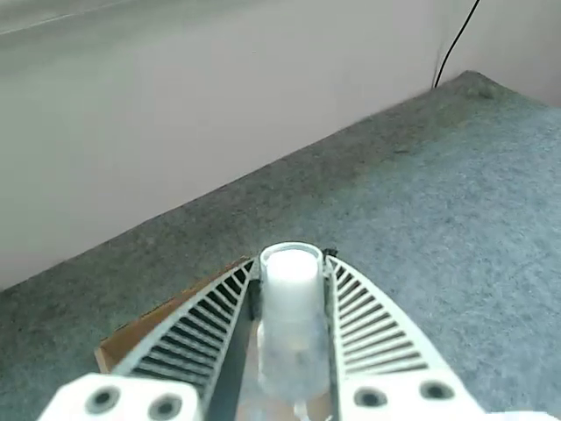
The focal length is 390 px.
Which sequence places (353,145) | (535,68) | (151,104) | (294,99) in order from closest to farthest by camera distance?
(151,104), (294,99), (353,145), (535,68)

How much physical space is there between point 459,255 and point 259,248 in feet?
0.666

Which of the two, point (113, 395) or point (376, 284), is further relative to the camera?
point (376, 284)

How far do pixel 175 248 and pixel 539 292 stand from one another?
1.184 ft

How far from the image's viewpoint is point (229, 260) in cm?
42.2

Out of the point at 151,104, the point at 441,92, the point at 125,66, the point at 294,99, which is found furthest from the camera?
the point at 441,92

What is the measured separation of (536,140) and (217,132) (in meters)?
0.408

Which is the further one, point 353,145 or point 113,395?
point 353,145

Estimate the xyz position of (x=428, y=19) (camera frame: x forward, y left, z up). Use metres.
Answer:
(0.559, -0.208, 0.268)

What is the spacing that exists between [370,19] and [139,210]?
1.218 feet

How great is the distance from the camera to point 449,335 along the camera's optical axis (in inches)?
13.17

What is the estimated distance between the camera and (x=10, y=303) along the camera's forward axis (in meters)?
0.412

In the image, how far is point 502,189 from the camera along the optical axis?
45.6 centimetres

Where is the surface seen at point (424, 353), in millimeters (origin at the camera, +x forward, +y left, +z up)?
(86, -31, -31)

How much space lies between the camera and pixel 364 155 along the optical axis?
0.531 m

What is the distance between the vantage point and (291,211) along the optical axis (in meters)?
0.466

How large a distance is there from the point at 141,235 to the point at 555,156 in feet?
1.670

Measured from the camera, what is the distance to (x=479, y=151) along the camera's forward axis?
510 mm

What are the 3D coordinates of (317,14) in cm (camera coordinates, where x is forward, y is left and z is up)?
(45.8, -4.4, 22.5)

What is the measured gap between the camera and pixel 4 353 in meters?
0.368

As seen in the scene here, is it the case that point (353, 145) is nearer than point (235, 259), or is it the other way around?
point (235, 259)

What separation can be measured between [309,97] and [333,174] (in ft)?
0.349

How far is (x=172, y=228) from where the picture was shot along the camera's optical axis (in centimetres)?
46.9
